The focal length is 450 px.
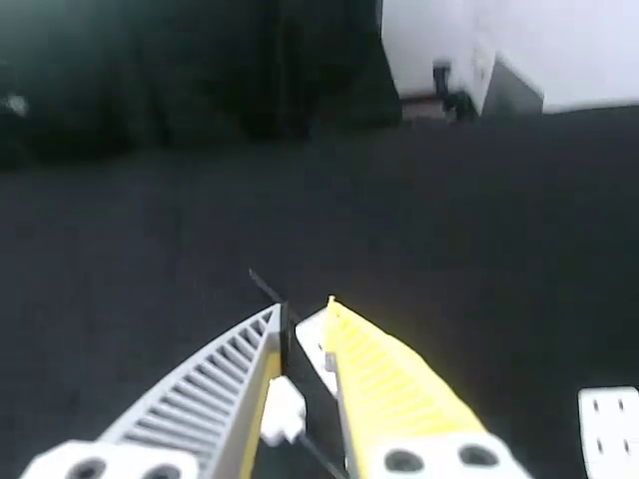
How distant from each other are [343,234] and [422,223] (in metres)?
0.060

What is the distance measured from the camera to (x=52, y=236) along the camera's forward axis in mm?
354

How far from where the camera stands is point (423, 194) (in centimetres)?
36.2

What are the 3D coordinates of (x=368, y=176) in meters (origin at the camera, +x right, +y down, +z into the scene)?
(0.050, -0.048, 0.378)

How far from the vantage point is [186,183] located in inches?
15.11

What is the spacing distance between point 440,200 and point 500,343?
0.122 metres

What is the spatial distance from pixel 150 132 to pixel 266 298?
0.743 ft

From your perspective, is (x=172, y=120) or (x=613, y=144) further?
(x=172, y=120)

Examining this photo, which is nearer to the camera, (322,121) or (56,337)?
(56,337)

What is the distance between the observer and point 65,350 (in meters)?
0.294

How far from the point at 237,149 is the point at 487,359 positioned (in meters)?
0.266

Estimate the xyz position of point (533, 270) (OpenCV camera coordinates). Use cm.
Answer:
(15.4, 2.6, 31.2)

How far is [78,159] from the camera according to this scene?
0.412 metres

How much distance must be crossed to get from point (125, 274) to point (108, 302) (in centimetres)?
2.3

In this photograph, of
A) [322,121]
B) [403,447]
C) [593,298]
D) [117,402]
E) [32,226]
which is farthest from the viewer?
[322,121]

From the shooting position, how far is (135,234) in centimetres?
35.1

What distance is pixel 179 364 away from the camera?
28.3 cm

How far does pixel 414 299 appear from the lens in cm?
30.3

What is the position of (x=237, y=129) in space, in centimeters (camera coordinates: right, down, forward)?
(-7.0, -10.1, 43.9)

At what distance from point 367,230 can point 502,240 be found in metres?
0.097

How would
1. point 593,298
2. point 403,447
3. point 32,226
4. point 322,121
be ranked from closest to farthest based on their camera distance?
point 403,447 < point 593,298 < point 32,226 < point 322,121

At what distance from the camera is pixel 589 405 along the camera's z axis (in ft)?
0.831

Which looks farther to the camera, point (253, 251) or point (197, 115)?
point (197, 115)
